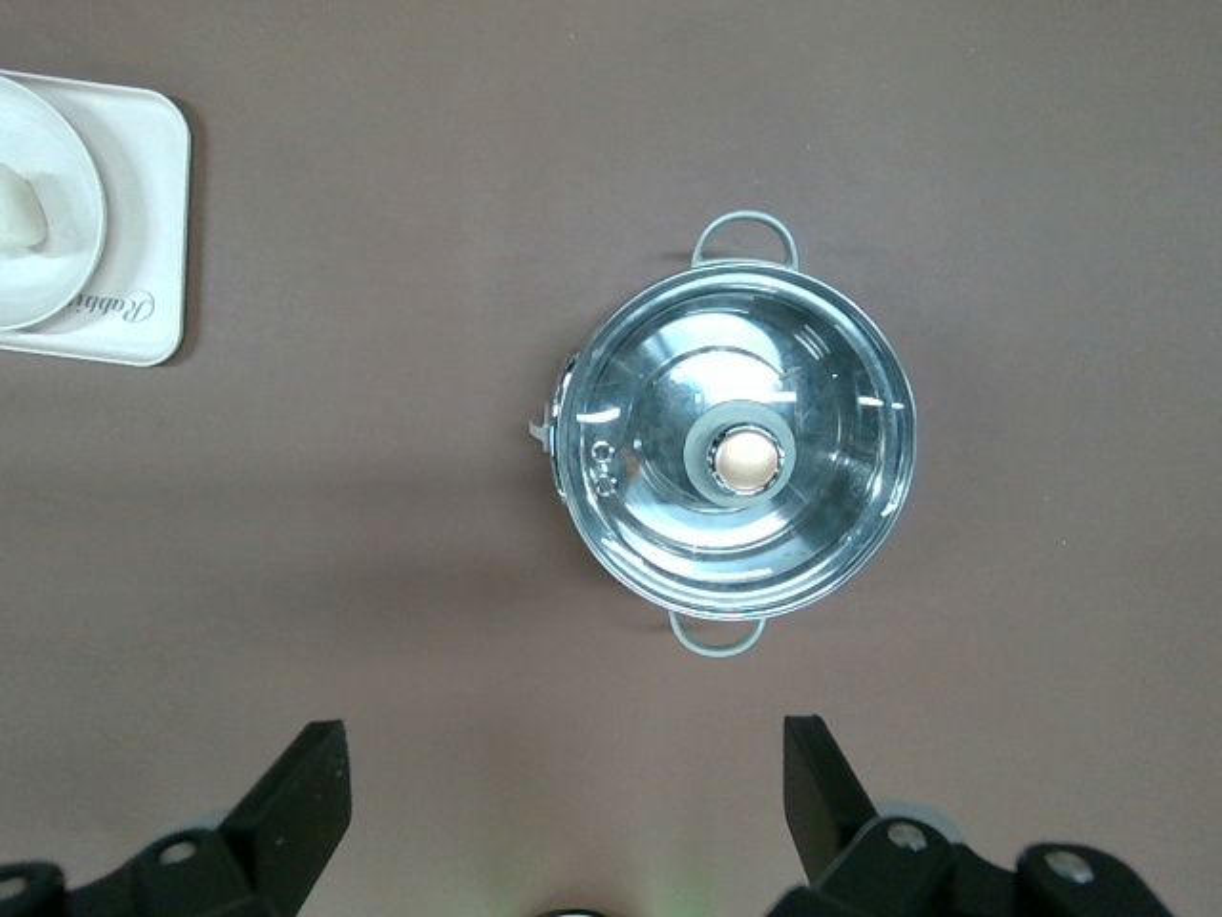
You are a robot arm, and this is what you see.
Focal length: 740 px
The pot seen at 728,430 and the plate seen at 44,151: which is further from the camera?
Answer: plate
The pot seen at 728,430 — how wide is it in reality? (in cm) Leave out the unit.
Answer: 24
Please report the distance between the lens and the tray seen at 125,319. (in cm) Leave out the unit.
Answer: 61
